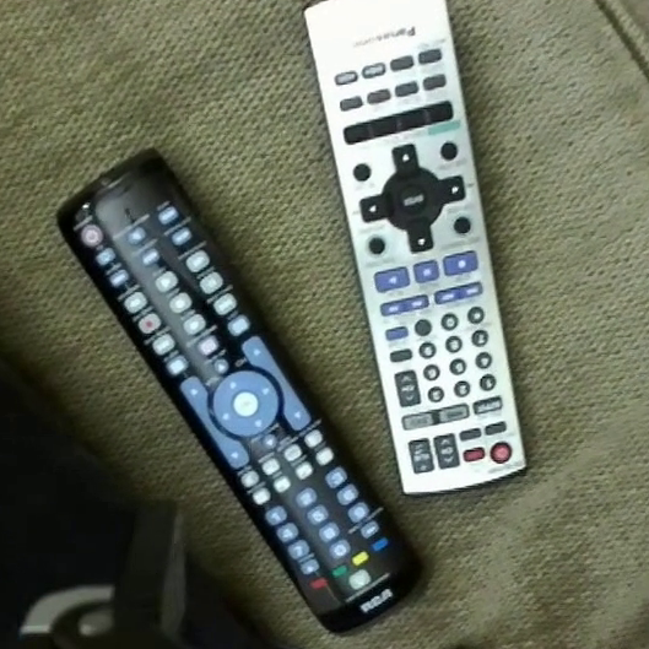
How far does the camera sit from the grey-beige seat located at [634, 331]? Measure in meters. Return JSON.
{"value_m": 0.359}
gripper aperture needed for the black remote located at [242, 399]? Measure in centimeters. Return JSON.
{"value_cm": 4.5}
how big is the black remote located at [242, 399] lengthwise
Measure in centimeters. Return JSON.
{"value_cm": 20.3}
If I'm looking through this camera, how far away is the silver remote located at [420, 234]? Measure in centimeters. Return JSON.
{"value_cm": 33.6}
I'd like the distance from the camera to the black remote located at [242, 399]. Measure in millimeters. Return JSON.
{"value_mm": 341}
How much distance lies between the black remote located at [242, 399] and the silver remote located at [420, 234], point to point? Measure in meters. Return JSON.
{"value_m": 0.091}
